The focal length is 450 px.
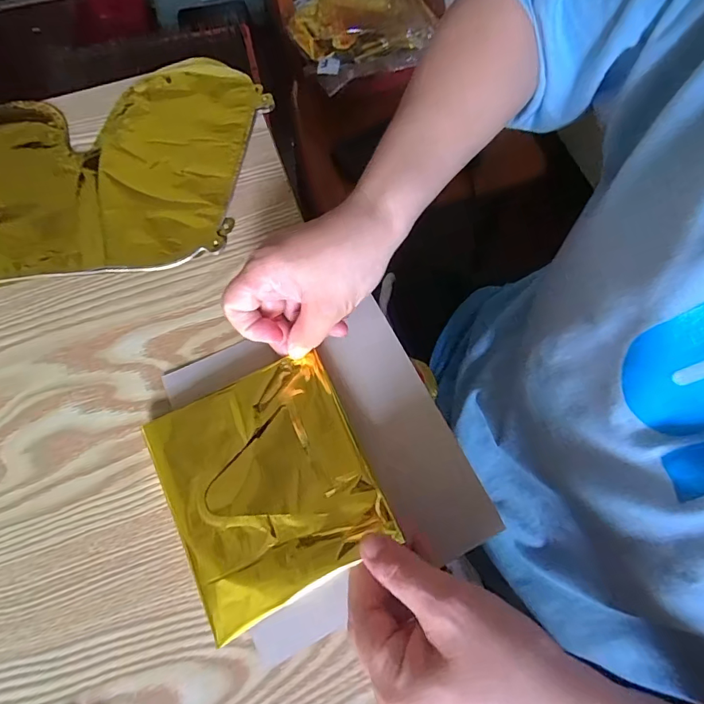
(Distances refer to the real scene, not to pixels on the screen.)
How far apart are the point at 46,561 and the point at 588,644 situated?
14.24 inches

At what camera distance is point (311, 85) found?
34.35 inches

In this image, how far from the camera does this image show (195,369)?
1.060ft

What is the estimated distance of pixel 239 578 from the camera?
26.0 centimetres

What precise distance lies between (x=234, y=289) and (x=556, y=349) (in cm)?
20.3

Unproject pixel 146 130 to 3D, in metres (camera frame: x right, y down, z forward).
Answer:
(-0.187, -0.202, 0.392)

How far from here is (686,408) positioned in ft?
0.656

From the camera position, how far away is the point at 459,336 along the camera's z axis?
18.78 inches

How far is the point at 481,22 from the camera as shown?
27.8cm

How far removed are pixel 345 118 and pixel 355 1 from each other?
0.215m

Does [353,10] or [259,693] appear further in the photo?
[353,10]

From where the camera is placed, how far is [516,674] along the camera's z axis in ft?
0.628

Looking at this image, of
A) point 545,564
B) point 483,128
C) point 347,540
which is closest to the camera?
point 347,540

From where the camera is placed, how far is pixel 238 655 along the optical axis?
0.270m

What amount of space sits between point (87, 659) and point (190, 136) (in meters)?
0.394

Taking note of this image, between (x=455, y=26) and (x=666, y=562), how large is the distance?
329mm

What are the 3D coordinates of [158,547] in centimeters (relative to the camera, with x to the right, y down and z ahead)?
(-12.3, 12.3, 29.0)

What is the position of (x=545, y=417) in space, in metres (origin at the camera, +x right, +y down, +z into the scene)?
(0.130, 0.043, 0.307)

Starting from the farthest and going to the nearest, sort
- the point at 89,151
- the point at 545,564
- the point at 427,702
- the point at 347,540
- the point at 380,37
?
the point at 380,37 → the point at 89,151 → the point at 545,564 → the point at 347,540 → the point at 427,702

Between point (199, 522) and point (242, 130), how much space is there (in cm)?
32.5

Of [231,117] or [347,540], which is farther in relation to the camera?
[231,117]

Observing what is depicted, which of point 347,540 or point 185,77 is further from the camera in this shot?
point 185,77

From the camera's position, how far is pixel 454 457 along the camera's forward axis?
0.310 metres
